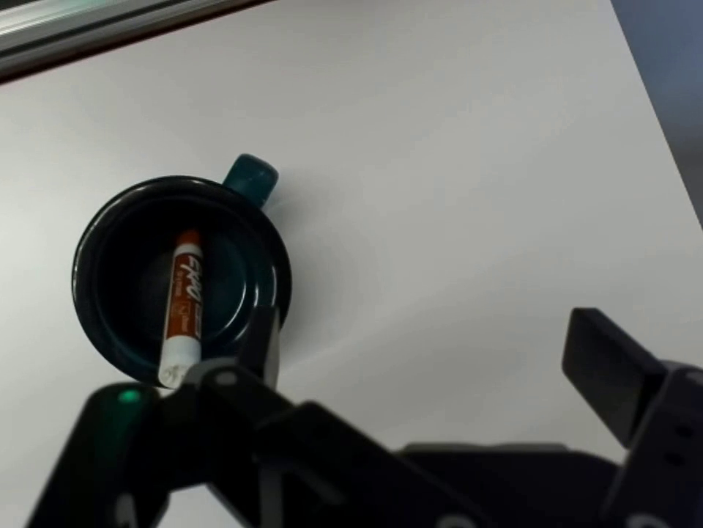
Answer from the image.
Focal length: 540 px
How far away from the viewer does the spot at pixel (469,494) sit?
85 mm
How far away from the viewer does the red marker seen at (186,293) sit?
250 mm
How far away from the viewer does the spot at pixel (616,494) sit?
77 mm
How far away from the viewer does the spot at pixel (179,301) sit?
246 mm
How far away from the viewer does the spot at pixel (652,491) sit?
78 mm
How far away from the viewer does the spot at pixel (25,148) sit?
316 mm
